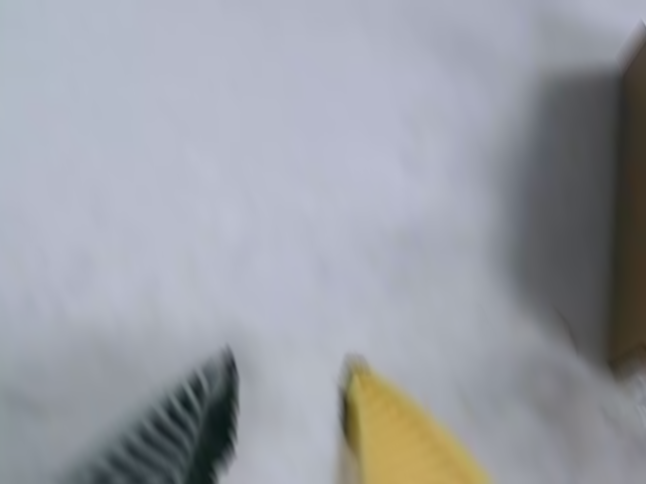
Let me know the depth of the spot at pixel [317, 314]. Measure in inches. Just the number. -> 7.1
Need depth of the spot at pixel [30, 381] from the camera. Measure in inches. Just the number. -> 6.1
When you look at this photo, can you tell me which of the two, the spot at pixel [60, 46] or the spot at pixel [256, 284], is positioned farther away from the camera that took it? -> spot at pixel [60, 46]
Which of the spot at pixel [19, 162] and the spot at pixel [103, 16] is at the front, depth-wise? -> spot at pixel [19, 162]
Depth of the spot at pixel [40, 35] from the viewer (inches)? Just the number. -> 9.1
